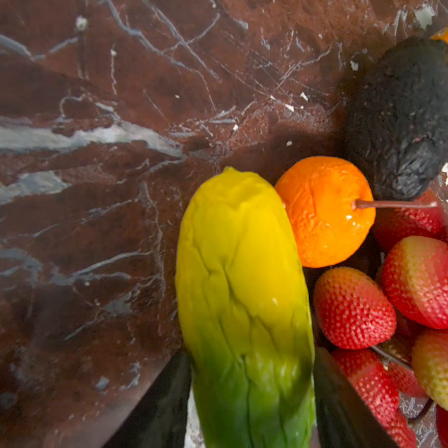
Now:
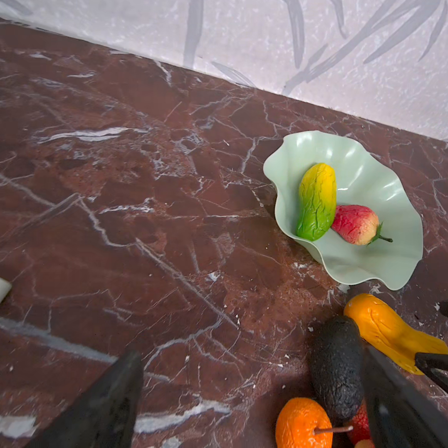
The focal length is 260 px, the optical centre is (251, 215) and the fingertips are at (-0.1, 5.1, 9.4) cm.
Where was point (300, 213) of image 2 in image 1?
out of view
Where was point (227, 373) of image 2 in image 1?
[182, 86]
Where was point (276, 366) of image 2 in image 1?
[283, 107]
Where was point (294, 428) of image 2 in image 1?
[319, 193]
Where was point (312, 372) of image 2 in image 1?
[352, 127]
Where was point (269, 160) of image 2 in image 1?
out of view
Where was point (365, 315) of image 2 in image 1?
out of view
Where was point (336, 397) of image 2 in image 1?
[404, 161]
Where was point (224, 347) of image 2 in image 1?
[178, 32]
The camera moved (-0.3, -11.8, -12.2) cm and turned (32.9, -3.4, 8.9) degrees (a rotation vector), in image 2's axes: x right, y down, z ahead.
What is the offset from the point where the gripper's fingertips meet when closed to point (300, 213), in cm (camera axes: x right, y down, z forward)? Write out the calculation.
In image 1: out of view, so can't triangulate
Estimated depth ≈ 34.3 cm
Right of the camera = (x − centre x) × depth / focal length = (300 − 251) × 34.3 / 260 = 6.5 cm
Down from the camera = (y − centre y) × depth / focal length = (213 − 215) × 34.3 / 260 = -0.3 cm
Offset = (right, down, depth) − fingertips = (6.5, -0.3, 34.3) − (-0.1, 5.1, 9.4) = (6.6, -5.4, 24.9) cm
Is that point where the fingertips would close? no
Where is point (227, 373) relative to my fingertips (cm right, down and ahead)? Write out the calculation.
In image 1: (182, 86)
Lens distortion: small, but non-square pixels can throw off triangulation
Estimated depth ≈ 24.6 cm
Right of the camera ≈ -2.2 cm
Down from the camera ≈ 13.9 cm
Offset = (right, down, depth) − fingertips = (-2.2, 13.9, 24.6) − (-0.1, 5.1, 9.4) = (-2.1, 8.8, 15.2) cm
Is that point where the fingertips would close? no
